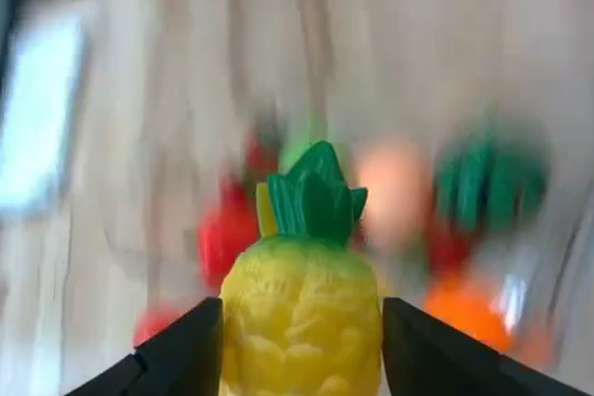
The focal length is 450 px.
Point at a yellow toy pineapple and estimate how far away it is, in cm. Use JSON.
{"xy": [299, 332], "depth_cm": 9.7}
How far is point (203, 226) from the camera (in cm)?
31.4
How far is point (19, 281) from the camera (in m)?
0.457
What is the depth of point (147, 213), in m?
0.412
